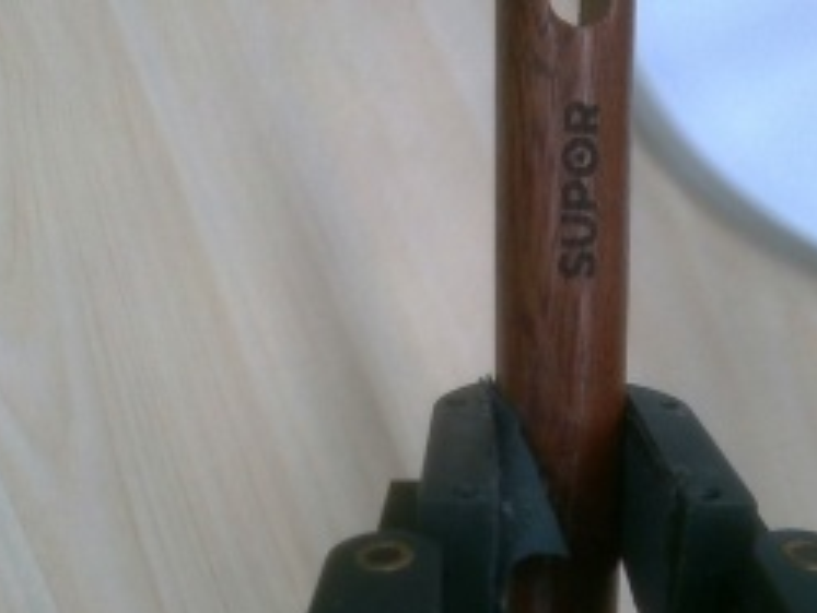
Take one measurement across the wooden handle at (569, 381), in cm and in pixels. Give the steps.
True size ≈ 1.6 cm
Opposite edges: (499, 380), (620, 382)
Size in pixels = √((620 − 499)² + (382 − 380)²) = 121 px
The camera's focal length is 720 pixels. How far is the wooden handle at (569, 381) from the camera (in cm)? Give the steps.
Distance from the camera = focal length × true size / size in pixels = 720 × 1.6 / 121 = 9.5 cm
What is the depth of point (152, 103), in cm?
19.1
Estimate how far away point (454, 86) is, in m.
0.206
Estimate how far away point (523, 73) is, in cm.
8.8
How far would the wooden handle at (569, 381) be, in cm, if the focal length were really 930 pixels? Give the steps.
Distance from the camera = focal length × true size / size in pixels = 930 × 1.6 / 121 = 12.3 cm
